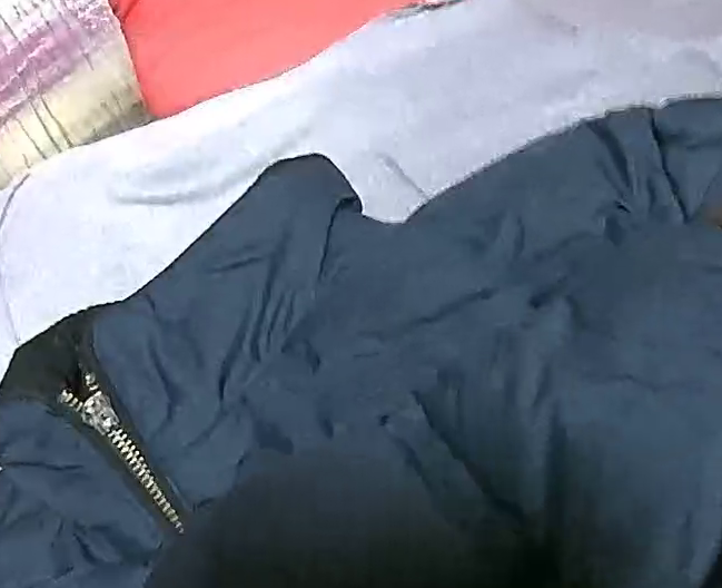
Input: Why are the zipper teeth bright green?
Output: They aren't green; they look metallic.
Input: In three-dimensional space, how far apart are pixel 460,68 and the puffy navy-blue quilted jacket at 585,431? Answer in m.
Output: approx. 0.331 m
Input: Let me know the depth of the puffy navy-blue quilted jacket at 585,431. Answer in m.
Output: approx. 0.129 m
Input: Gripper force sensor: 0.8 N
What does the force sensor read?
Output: The gripper force sensor reads 0.8 N.
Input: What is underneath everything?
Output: A pale, whitish cloth
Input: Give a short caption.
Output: A dark blue garment with a metal zipper lies on pale fabric.
